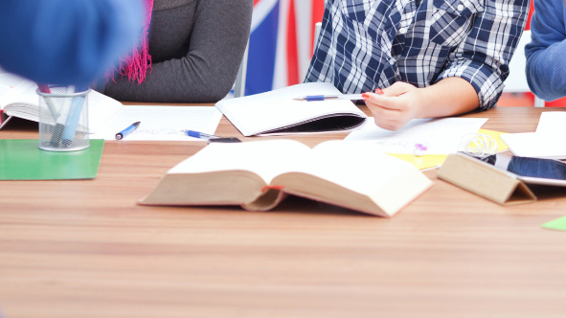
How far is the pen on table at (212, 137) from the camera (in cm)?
408.4
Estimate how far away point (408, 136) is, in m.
4.081
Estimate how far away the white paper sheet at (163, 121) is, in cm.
419.0
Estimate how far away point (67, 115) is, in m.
4.016
